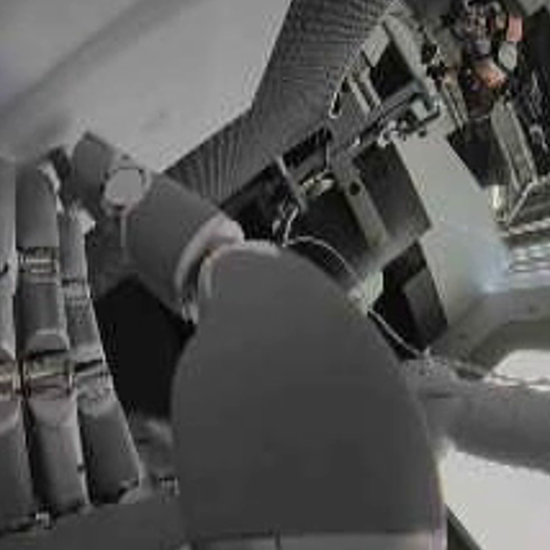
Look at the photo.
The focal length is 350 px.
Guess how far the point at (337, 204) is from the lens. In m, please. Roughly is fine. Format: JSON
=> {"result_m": 1.26}
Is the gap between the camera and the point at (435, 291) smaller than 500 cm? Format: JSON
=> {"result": true}
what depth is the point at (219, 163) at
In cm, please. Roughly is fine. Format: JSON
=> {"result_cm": 37}
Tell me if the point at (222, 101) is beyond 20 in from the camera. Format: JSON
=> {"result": false}
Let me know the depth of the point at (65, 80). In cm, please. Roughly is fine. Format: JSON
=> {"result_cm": 8}
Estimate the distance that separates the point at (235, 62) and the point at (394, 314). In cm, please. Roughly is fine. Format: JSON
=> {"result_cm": 353}
